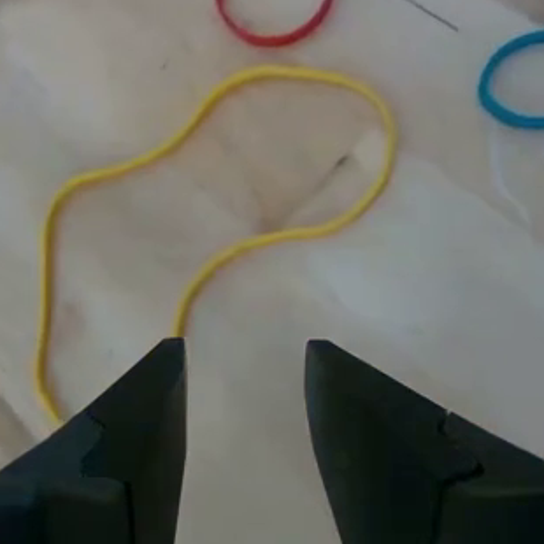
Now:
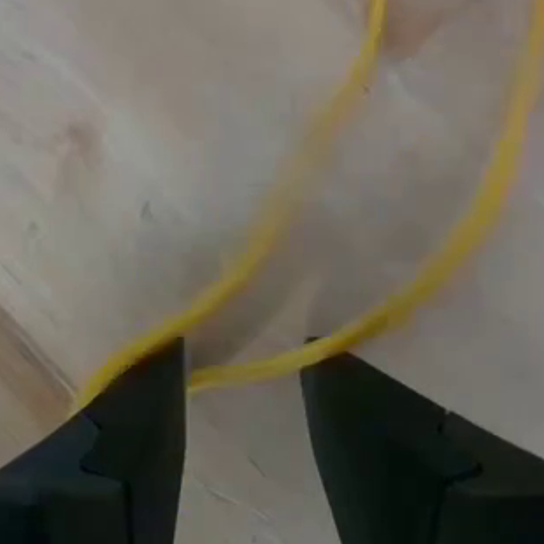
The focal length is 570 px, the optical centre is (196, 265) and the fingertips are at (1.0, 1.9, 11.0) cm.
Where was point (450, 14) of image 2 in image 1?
[301, 203]
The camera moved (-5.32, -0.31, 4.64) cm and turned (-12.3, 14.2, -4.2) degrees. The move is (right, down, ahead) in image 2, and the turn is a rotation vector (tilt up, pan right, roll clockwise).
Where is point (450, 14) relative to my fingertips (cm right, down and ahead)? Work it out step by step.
Match in image 1: (301, 203)
Lens distortion: small
Without the rotation = (301, 203) rotated by (12.3, -14.2, 4.2) degrees = (169, 79)
Shift in x = 169 - 450 = -281 px
Pixels from centre = 169 - 196 = -27 px
Depth = (focal length * move right - pixels from centre * move ahead) / shift = (570 * (-5.32) - (-27) * 4.64) / (-281) = (-3032.4 - (-125.28)) / (-281) = -2907.12 / (-281) = 10.3 cm
Right of the camera = (x - centre x) * depth / focal length = (450 - 196) * 10.3 / 570 = 4.6 cm
Down from the camera = (y - centre y) * depth / focal length = (14 - 265) * 10.3 / 570 = -4.5 cm
Offset = (right, down, depth) - fingertips = (4.6, -4.5, 10.3) - (1.0, 1.9, 11.0) = (3.6, -6.4, -0.7) cm
If I closed now, would that point be between the fingertips? no
